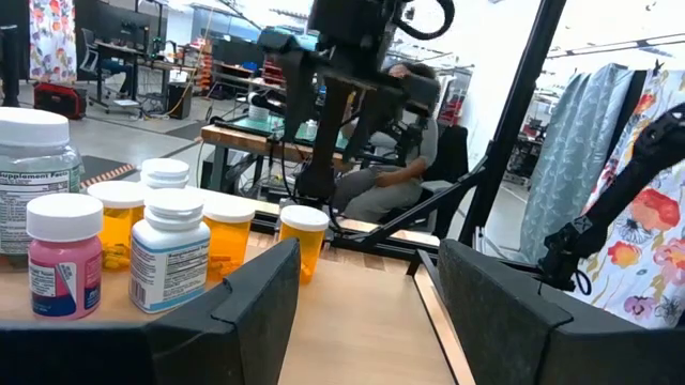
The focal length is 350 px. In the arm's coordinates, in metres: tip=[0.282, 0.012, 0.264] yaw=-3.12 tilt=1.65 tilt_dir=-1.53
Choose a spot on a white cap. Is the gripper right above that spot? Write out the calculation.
White cap: at (62, 214)
Going straight down, the gripper lands: below the image
Error right in the image ~ -0.175 m
Error up in the image ~ 0.097 m
Image right, in the arm's axes = (cos(yaw), sin(yaw)) = (cos(-3.12), sin(-3.12)) = (-1.000, -0.022)
Image up, in the arm's axes = (-sin(yaw), cos(yaw)) = (0.022, -1.000)
Move = error right * image right + error up * image up = -0.175 * (-1.000, -0.022) + 0.097 * (0.022, -1.000) = (0.177, -0.093) m
Target = tip + move = (0.282, 0.012) + (0.177, -0.093) = (0.459, -0.081) m
Distance to move = sqrt(0.177**2 + (-0.093)**2) = 0.200 m
Lined up (within 0.02 m)? 0.200 >= 0.02, so no
